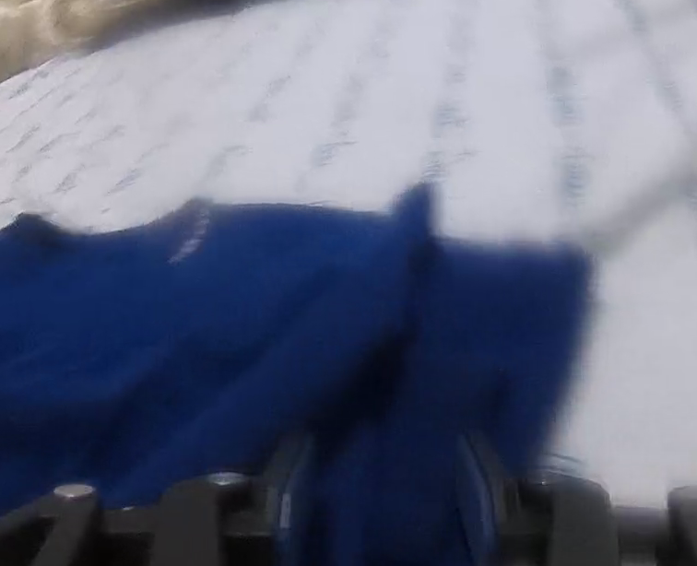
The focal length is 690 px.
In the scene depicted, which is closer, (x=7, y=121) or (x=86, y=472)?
(x=86, y=472)

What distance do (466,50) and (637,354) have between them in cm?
31.3

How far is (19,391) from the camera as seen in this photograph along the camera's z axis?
0.710 ft

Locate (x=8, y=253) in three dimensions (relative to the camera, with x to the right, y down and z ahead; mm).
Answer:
(-187, -16, 347)

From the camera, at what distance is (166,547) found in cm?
7.5

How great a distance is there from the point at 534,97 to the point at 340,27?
0.267 metres

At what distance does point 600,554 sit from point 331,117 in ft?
1.223

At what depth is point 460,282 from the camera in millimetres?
231

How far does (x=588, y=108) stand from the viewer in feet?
1.137

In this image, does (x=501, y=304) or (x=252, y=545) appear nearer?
(x=252, y=545)

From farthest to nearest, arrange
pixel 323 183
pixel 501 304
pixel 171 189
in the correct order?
pixel 171 189
pixel 323 183
pixel 501 304

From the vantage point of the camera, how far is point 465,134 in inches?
13.98

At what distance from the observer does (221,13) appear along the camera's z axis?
75.9cm

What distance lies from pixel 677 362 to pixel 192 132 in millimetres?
358

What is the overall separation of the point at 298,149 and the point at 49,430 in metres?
0.236

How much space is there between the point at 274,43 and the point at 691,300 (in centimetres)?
46.8

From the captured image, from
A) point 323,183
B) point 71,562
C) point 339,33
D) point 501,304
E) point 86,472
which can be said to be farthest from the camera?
point 339,33

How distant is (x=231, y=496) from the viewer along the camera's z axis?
9.1cm

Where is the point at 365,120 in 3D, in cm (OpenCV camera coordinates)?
(1.0, -9.7, 40.2)

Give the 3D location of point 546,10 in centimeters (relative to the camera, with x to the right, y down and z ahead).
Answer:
(15.4, -21.6, 50.0)

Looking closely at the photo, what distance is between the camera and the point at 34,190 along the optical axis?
0.460 m

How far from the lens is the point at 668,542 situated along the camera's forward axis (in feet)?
0.251
